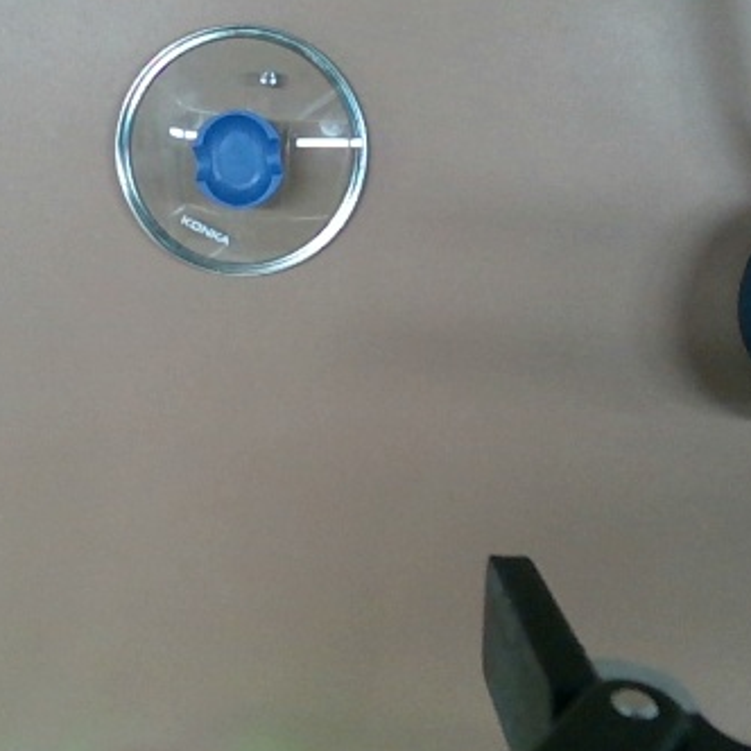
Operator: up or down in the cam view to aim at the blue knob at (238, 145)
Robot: up
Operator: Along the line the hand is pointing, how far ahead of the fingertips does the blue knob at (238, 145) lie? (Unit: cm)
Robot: 40.0 cm
